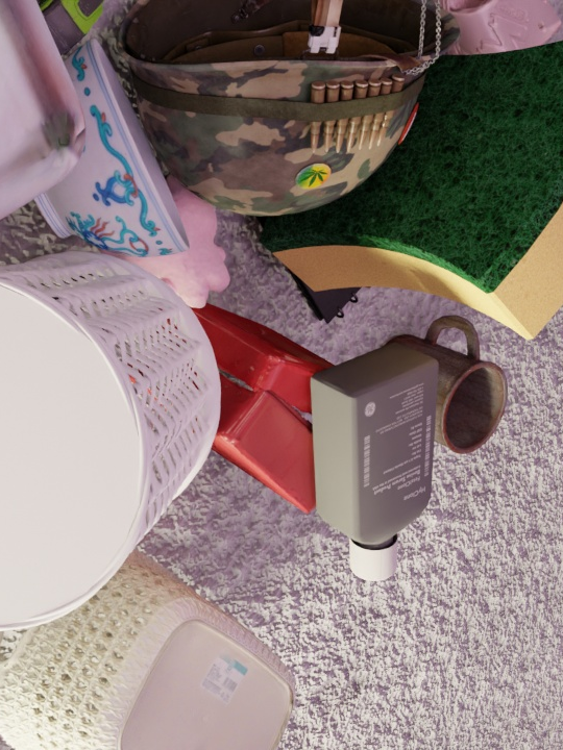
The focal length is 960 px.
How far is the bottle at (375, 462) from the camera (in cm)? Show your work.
Endpoints: (378, 347), (368, 581)
Physical span ≈ 17.1 cm
Span in the image = √((378 - 368)² + (581 - 347)²) = 234 px
Distance = focal length × physical span / span in the image = 960 × 17.1 / 234 = 70.2 cm
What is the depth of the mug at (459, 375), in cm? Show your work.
Endpoints: (430, 324), (488, 439)
Physical span ≈ 12.2 cm
Span in the image = √((488 - 430)² + (439 - 324)²) = 129 px
Distance = focal length × physical span / span in the image = 960 × 12.2 / 129 = 90.8 cm
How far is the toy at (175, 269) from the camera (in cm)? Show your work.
Endpoints: (169, 177), (198, 308)
Physical span ≈ 9.9 cm
Span in the image = √((198 - 169)² + (308 - 177)²) = 134 px
Distance = focal length × physical span / span in the image = 960 × 9.9 / 134 = 70.9 cm
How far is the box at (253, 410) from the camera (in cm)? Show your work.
Endpoints: (194, 309), (313, 510)
Physical span ≈ 17.9 cm
Span in the image = √((313 - 194)² + (510 - 309)²) = 234 px
Distance = focal length × physical span / span in the image = 960 × 17.9 / 234 = 73.4 cm
